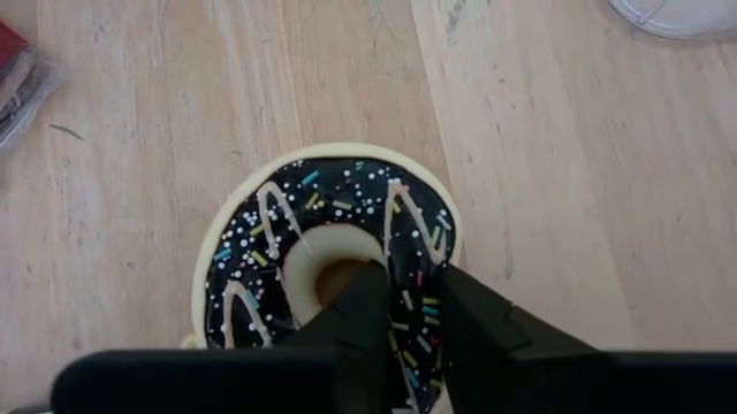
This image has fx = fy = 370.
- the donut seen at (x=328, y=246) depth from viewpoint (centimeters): 9.7
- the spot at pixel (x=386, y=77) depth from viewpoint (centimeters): 13.2
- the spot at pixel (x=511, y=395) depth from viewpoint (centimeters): 5.5
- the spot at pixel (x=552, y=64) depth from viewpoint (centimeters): 13.1
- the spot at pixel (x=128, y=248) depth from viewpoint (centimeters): 12.4
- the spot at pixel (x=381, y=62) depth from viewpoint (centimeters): 13.3
